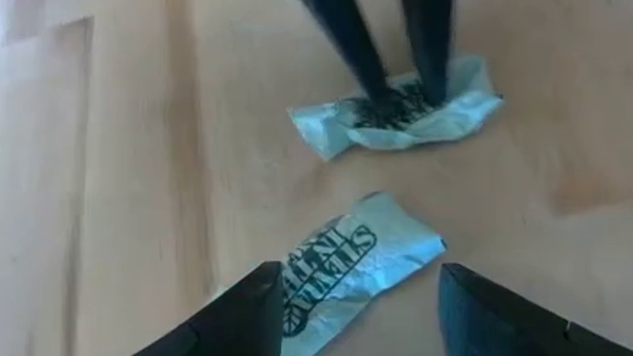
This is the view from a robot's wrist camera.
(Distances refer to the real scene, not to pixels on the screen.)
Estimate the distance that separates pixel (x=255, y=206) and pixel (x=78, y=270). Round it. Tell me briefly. It comes to 6 cm.
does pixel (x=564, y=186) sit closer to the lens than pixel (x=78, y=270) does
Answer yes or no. Yes
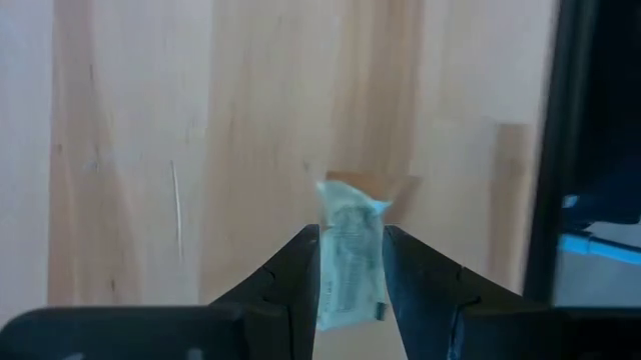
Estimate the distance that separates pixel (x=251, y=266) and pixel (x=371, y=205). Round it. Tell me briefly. It comes to 5 cm.
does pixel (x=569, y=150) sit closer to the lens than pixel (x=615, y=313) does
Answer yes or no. No
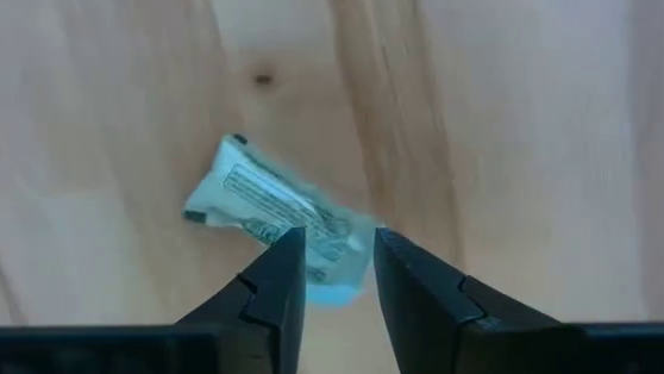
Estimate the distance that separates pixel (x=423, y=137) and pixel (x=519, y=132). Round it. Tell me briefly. It comes to 3 cm.
